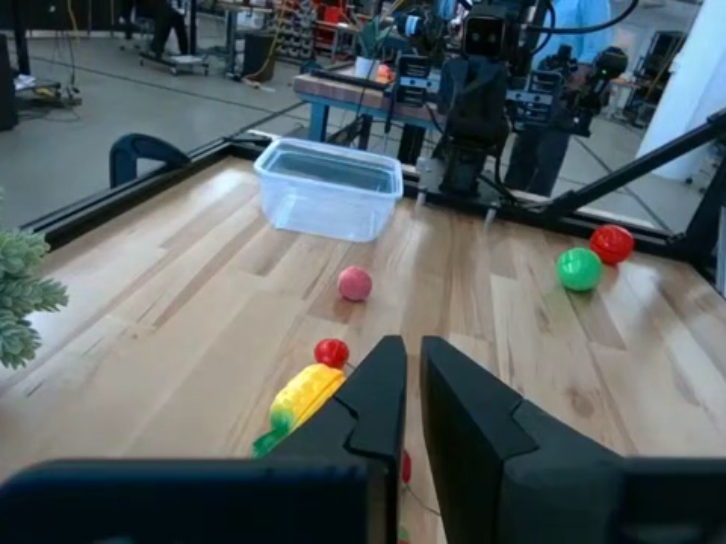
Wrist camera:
Operator: Camera-to-point at <86, 171> range? Roughly is fine.
Robot: 275 centimeters.
Operator: Camera-to-point at <719, 513> range? Roughly is fine.
Robot: 4 centimeters.
Operator: Camera-to-point at <570, 262> range? Roughly is fine.
Robot: 56 centimeters.
Operator: Camera-to-point at <20, 138> range? Roughly is fine.
Robot: 301 centimeters.
Operator: Camera-to-point at <288, 49> range? Roughly is fine.
Robot: 495 centimeters.
